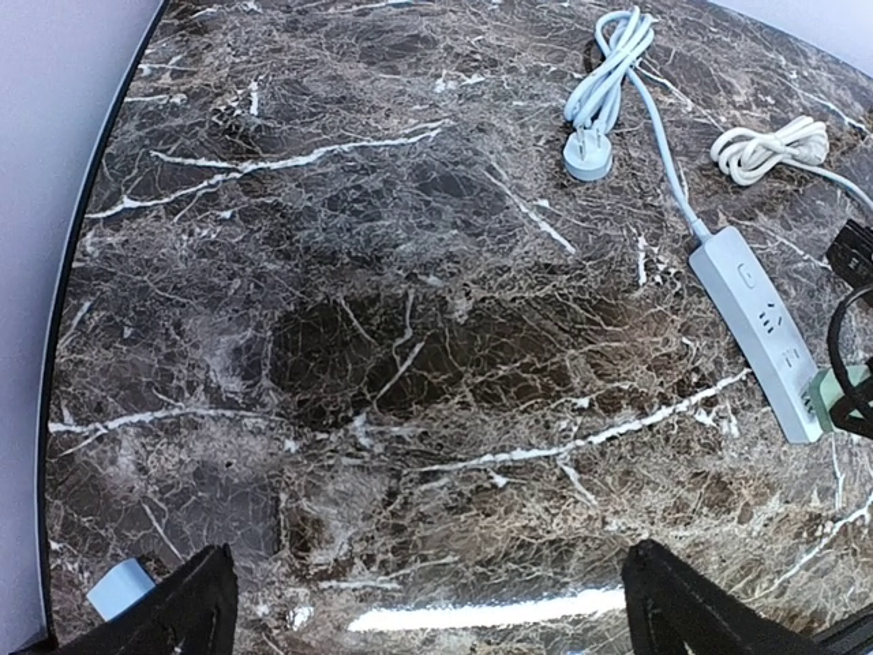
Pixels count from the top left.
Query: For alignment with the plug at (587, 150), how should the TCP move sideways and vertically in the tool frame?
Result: Right: 111 millimetres / up: 79 millimetres
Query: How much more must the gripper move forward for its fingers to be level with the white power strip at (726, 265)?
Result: 216 millimetres
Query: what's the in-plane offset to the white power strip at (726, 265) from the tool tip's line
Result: Right: 210 millimetres / up: 13 millimetres
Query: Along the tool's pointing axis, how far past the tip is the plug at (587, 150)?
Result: 266 millimetres
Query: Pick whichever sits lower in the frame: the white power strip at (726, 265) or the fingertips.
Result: The fingertips
